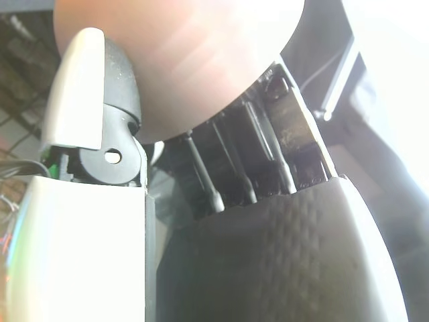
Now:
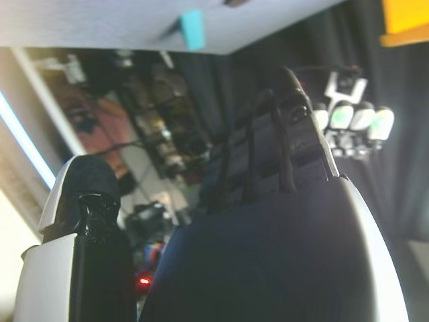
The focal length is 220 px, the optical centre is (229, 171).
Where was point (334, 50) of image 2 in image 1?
out of view
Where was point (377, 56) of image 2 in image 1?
out of view
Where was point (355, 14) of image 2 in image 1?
out of view
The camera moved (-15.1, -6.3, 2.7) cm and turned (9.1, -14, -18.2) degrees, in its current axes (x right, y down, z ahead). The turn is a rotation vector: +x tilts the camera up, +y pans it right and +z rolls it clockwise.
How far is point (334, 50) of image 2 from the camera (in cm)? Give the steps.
Match in image 1: out of view, so can't triangulate
Depth by eye ≈ 71.0 cm
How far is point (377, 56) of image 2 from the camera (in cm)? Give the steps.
Match in image 1: out of view, so can't triangulate
Depth by eye ≈ 67.9 cm
